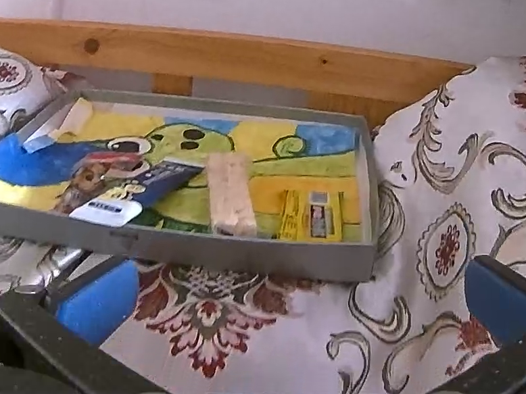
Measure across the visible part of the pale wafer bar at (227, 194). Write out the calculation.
True size ≈ 3.3 cm
Endpoints: (209, 196), (249, 193)
Size in the image = sqrt((249 - 209)^2 + (196 - 193)^2) = 40 px
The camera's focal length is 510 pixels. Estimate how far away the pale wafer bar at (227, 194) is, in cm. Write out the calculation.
Distance from the camera = focal length * true size / size in the image = 510 * 3.3 / 40 = 42.1 cm
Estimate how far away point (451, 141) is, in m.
0.439
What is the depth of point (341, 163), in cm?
53.2
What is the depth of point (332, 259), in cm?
35.1
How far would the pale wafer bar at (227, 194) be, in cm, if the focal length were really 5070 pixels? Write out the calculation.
Distance from the camera = focal length * true size / size in the image = 5070 * 3.3 / 40 = 418.3 cm
